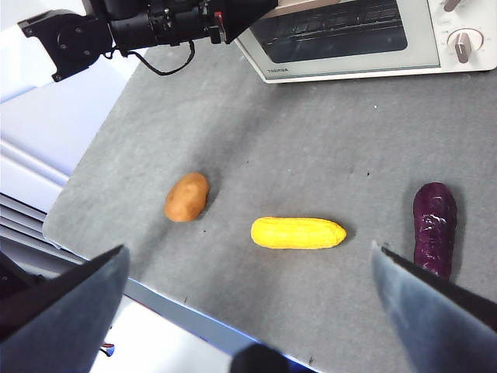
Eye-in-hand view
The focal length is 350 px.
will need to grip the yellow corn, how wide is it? 3.9 centimeters.
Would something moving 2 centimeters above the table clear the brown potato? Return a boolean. False
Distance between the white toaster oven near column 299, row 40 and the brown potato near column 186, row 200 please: 30.4 centimeters.
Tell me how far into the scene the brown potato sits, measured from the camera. 57.9 centimeters.
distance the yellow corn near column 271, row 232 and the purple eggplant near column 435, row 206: 19.9 centimeters.
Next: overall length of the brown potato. 9.0 centimeters.
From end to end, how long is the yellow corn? 12.9 centimeters.
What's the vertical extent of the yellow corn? 3.9 centimeters.
